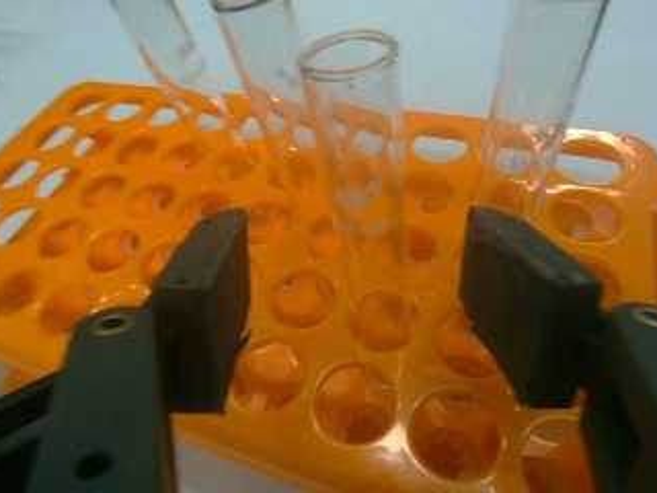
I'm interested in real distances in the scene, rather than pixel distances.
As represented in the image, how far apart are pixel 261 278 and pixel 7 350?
77 mm

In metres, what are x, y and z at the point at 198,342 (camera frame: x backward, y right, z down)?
(-0.071, -0.021, 0.015)

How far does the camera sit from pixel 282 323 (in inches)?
4.60

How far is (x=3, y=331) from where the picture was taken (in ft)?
0.42

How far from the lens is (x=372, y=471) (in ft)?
0.31

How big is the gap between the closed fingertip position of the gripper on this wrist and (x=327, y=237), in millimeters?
23

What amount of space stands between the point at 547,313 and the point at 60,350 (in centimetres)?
11.9

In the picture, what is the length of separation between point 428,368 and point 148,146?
0.14m

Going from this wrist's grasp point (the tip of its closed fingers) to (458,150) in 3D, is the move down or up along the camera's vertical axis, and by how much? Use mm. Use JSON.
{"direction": "up", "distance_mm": 40}

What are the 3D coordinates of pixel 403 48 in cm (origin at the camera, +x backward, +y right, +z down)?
(-27.1, 4.6, -12.1)

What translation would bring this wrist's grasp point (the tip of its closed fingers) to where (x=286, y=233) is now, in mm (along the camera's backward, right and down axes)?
(-24, -20, -10)

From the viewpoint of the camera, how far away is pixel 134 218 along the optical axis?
0.489 ft

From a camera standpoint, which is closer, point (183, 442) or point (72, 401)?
point (72, 401)

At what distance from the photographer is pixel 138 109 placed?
0.20 metres

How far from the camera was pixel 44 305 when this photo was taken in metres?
0.13

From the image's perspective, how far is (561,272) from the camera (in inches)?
2.76

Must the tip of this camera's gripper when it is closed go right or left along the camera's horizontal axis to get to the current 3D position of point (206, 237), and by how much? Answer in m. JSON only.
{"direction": "left", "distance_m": 0.031}

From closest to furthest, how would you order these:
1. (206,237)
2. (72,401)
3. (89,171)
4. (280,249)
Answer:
1. (72,401)
2. (206,237)
3. (280,249)
4. (89,171)

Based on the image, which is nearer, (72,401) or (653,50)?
(72,401)

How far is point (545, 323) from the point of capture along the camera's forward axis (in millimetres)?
71

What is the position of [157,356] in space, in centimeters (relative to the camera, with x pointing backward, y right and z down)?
(-6.4, -2.5, 1.6)

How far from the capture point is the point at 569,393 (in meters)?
0.07

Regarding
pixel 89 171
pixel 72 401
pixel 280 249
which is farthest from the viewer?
pixel 89 171

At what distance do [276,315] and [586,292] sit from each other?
7.4 centimetres

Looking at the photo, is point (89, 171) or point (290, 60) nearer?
point (290, 60)

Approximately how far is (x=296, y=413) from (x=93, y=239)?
0.302 feet
